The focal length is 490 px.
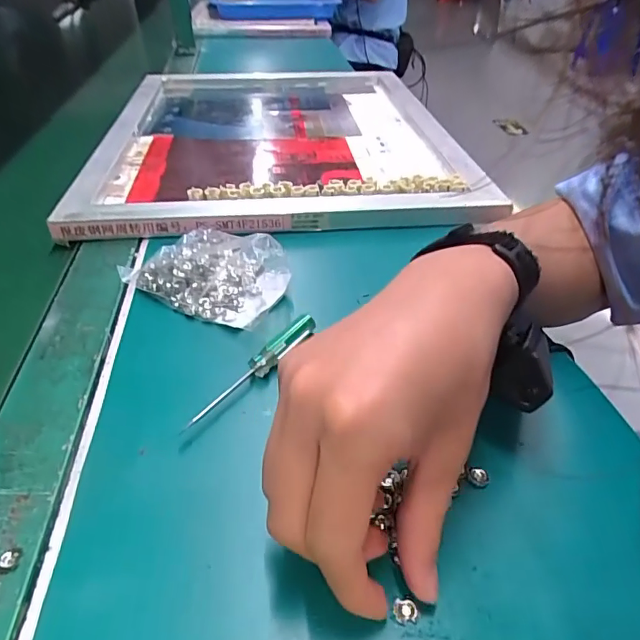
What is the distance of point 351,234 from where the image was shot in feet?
1.494

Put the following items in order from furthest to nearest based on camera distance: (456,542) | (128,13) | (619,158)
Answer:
(128,13), (619,158), (456,542)

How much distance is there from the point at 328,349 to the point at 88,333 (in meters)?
0.212

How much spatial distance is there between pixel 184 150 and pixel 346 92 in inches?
12.10

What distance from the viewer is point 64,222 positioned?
41.5cm

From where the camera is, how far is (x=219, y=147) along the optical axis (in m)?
0.607

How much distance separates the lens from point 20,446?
26.5 cm

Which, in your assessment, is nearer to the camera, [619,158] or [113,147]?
[619,158]

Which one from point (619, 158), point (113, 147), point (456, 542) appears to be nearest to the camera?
point (456, 542)

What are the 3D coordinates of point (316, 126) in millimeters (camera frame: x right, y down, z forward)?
(-5, -256, 649)

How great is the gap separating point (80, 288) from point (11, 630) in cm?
24.2

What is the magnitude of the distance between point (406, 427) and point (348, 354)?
1.40 inches

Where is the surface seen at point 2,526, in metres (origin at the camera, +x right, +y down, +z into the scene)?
(-0.149, 0.097, 0.230)

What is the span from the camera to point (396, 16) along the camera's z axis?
1.550 meters

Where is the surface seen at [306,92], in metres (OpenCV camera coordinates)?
(-0.021, -0.363, 0.781)

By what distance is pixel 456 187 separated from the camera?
0.472 m

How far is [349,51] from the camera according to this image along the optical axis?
57.16 inches

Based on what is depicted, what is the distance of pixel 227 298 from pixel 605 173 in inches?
10.82

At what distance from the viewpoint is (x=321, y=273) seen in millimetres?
462

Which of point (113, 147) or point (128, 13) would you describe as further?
point (128, 13)

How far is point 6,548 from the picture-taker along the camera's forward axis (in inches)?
8.77

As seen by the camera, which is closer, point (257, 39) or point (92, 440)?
point (92, 440)

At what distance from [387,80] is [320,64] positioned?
536 mm
